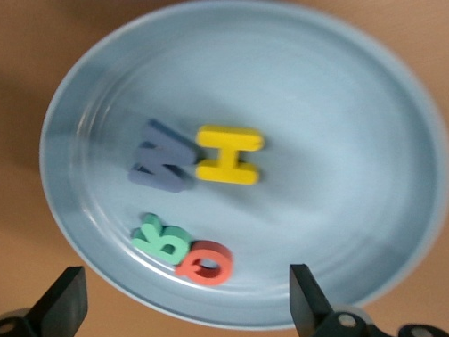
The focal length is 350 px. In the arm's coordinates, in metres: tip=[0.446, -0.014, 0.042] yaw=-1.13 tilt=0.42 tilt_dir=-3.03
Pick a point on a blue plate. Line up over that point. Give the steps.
Blue plate: pixel (353, 108)
Spot straight below the gripper: (202, 210)
Offset right in the picture ≈ 0.071 m
Offset up in the picture ≈ 0.069 m
Picture right, in the arm's axes = (cos(yaw), sin(yaw)) = (cos(-1.13), sin(-1.13)) = (0.427, -0.904)
Picture up, in the arm's axes = (-sin(yaw), cos(yaw)) = (0.904, 0.427)
Move = offset right × picture right + offset up × picture up = 0.071 × (0.427, -0.904) + 0.069 × (0.904, 0.427) = (0.093, -0.035) m
Goal = tip + move = (0.446, -0.014) + (0.093, -0.035) = (0.539, -0.049) m
Distance to move = √(0.093² + (-0.035)²) = 0.099 m
Lined up to begin with (within 0.02 m)? 0.099 ≥ 0.02, so no
